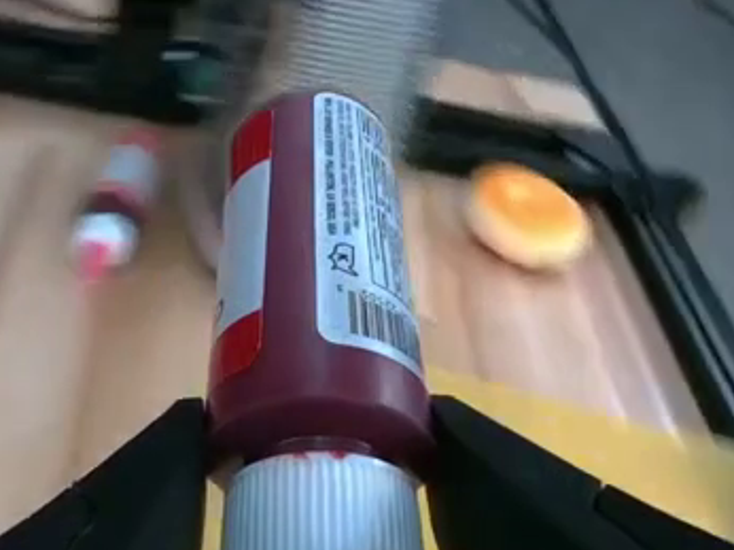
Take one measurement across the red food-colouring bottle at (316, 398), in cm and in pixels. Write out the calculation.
Real size: about 3.0 cm
Endpoints: (208, 405), (424, 392)
Size in the image = sqrt((424 - 208)^2 + (405 - 392)^2) = 216 px
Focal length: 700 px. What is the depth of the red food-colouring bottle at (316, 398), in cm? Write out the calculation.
Distance = focal length * real size / size in the image = 700 * 3.0 / 216 = 9.7 cm
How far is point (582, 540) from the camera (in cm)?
6.5
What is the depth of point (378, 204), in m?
0.119
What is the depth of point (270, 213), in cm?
11.4
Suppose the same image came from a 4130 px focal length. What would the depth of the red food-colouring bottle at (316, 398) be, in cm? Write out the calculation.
Distance = focal length * real size / size in the image = 4130 * 3.0 / 216 = 57.4 cm
